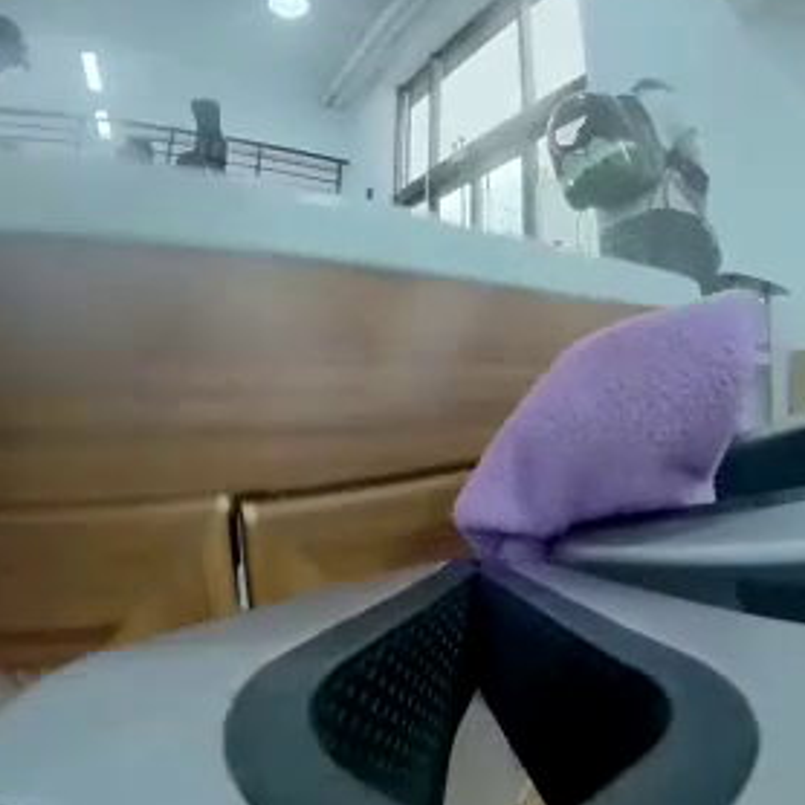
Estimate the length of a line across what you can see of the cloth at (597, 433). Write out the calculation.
True span ≈ 7.7 cm
Edge pixels: (473, 473), (749, 385)
Span in the image = √((749 - 473)² + (473 - 385)²) = 290 px
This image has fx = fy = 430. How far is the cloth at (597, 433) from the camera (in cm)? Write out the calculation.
Depth = focal length · true span / span in the image = 430 · 7.7 / 290 = 11.4 cm
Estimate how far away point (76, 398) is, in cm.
9.7
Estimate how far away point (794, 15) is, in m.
1.560
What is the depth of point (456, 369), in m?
0.175
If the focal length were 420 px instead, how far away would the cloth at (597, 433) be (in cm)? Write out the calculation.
Depth = focal length · true span / span in the image = 420 · 7.7 / 290 = 11.2 cm
